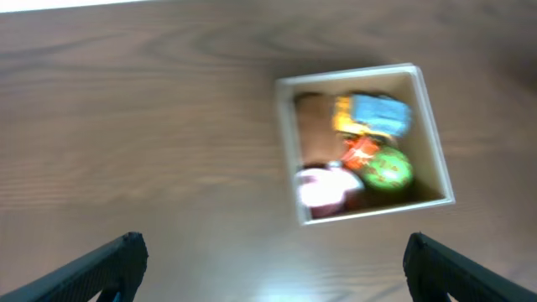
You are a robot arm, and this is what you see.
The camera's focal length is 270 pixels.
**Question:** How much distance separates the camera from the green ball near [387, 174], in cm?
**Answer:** 38.1 cm

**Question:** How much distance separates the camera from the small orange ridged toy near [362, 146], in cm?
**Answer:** 39.6 cm

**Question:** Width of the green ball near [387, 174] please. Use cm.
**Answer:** 6.4 cm

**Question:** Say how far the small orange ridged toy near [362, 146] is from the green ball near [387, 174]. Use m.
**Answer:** 0.052 m

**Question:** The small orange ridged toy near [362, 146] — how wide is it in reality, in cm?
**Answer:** 5.5 cm

